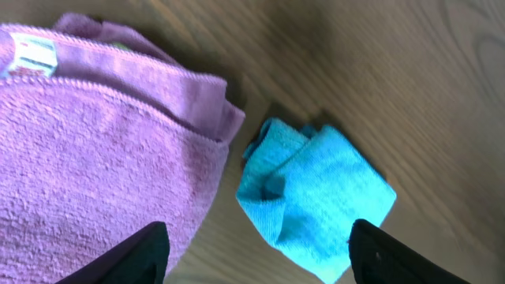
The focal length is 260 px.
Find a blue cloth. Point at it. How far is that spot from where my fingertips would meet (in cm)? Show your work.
Where the fingertips would meet: at (251, 233), depth ≈ 9.5 cm
Blue cloth: at (312, 188), depth ≈ 24.9 cm
Ahead = object depth - fingertip depth = 24.9 - 9.5 = 15.4 cm
Right of the fingertips ≈ 5.8 cm
Down from the fingertips ≈ 1.0 cm
Straight-line distance = sqrt(ahead^2 + right^2 + down^2) = sqrt(15.4^2 + 5.8^2 + 1.0^2) = 16.5 cm
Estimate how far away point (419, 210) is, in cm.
34.3
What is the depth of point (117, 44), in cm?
18.0
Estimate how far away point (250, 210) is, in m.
0.221
